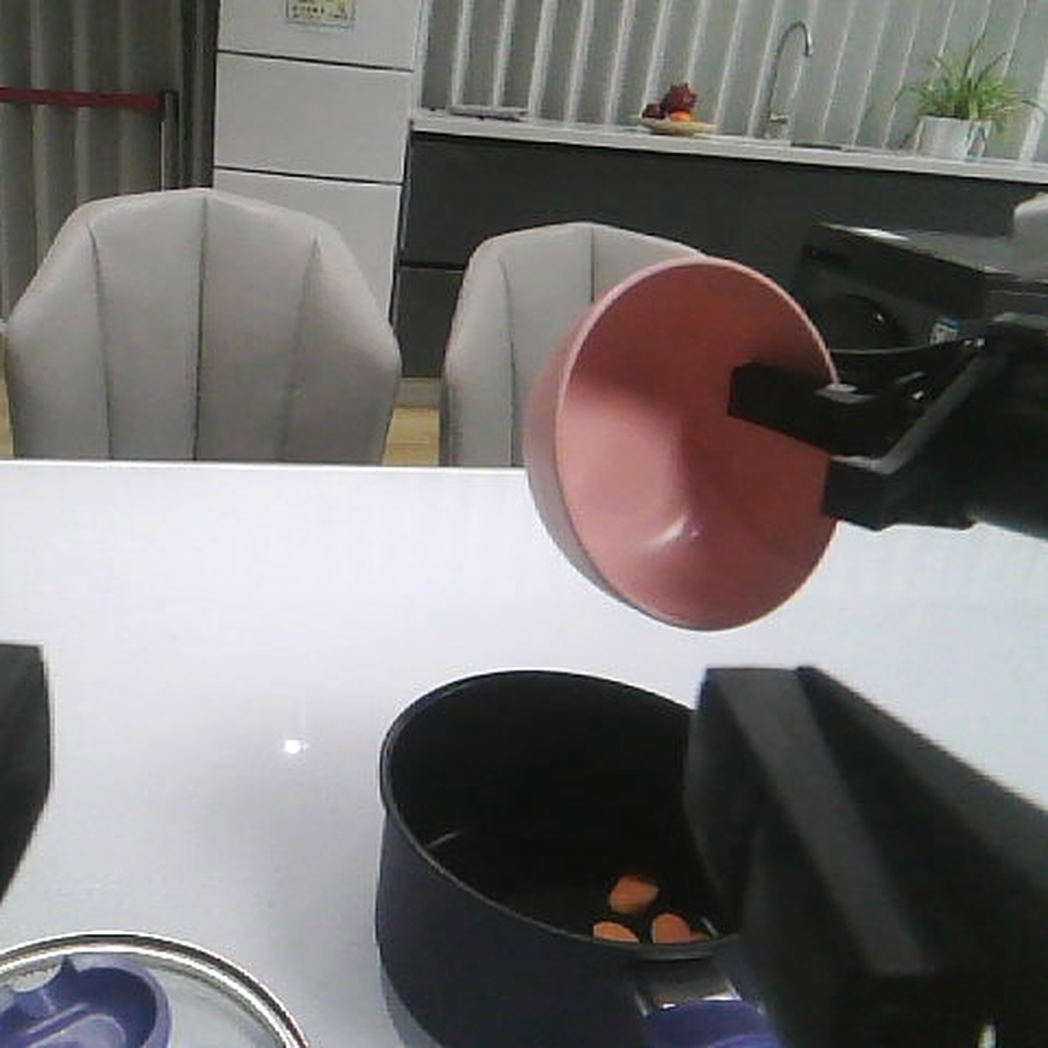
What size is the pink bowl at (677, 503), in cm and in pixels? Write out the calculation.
Real size ≈ 13.2 cm
Opposite edges: (679, 260), (679, 625)
Size in the image = 625 - 260 = 365 px
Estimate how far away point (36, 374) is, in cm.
129.4
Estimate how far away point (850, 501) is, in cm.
33.3
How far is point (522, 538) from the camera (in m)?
0.867
